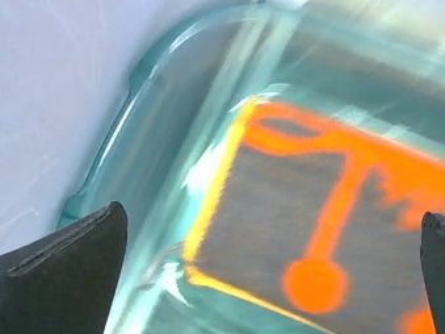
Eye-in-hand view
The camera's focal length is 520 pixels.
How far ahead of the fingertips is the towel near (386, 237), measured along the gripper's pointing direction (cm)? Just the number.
9.7

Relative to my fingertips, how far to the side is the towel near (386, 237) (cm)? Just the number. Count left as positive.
-6.7

